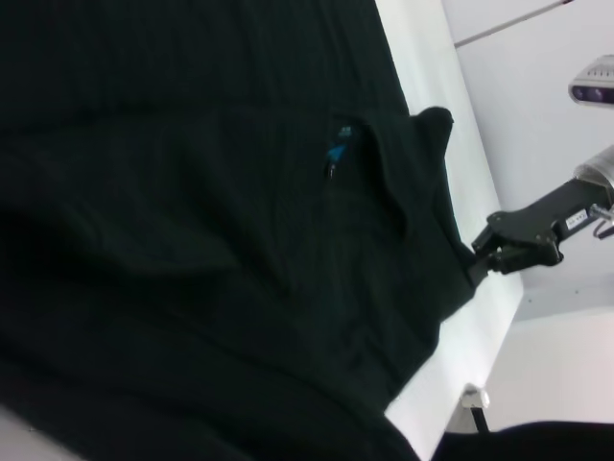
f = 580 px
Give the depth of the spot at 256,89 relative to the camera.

approx. 321 millimeters

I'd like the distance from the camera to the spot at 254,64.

approx. 325 millimeters

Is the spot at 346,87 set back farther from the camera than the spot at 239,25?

yes

